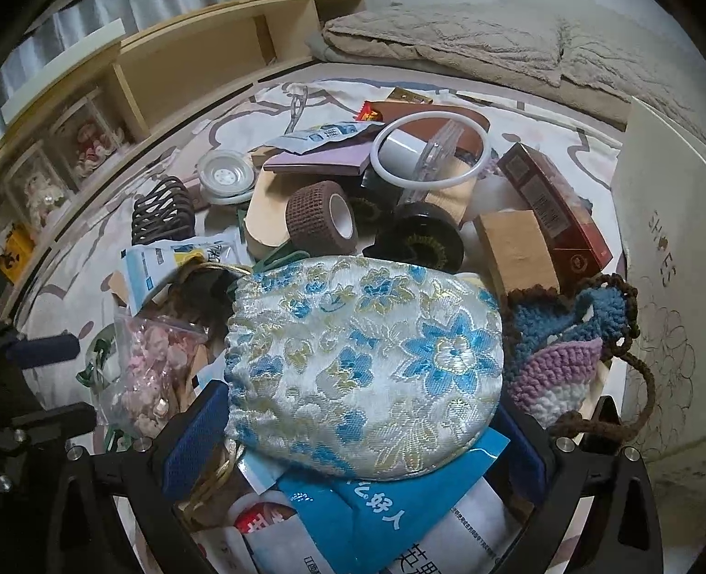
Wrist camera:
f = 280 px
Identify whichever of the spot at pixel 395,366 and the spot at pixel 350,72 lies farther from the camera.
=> the spot at pixel 350,72
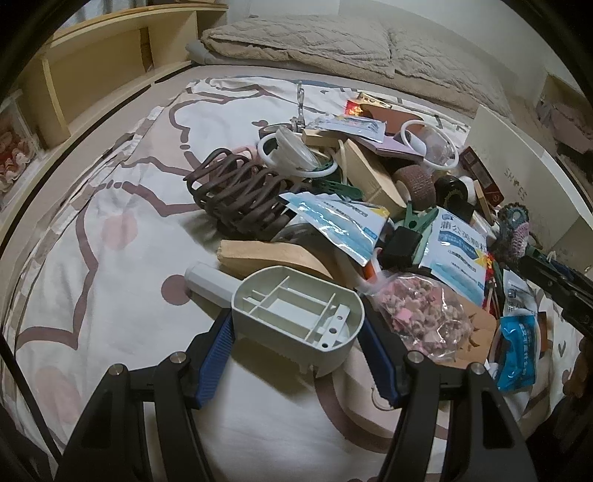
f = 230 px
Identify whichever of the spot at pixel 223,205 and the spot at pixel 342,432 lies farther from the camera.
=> the spot at pixel 223,205
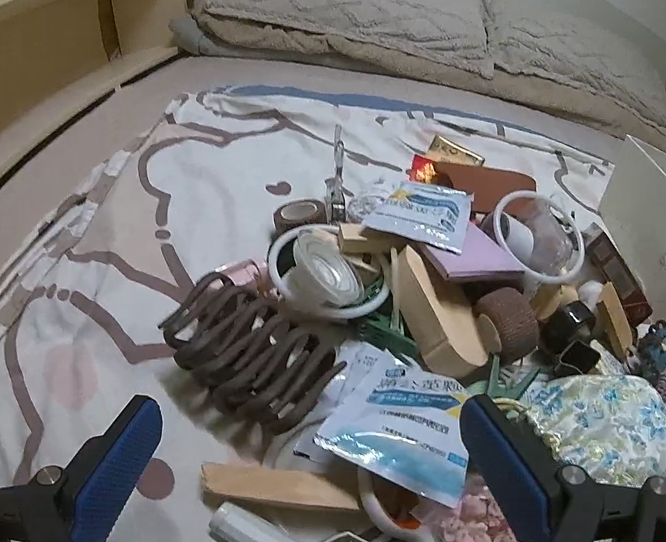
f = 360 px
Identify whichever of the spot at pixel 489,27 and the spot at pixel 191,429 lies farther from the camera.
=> the spot at pixel 489,27
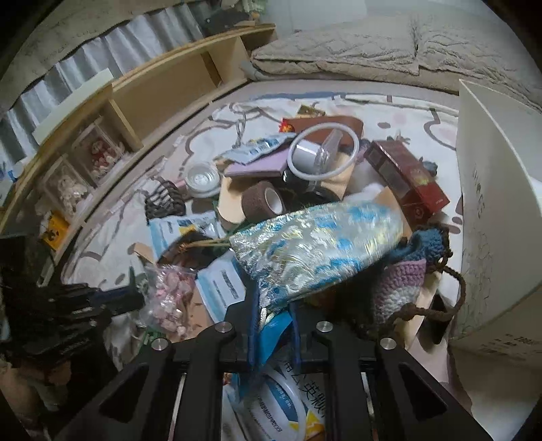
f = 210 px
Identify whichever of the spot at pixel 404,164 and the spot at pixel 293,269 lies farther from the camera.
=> the spot at pixel 404,164
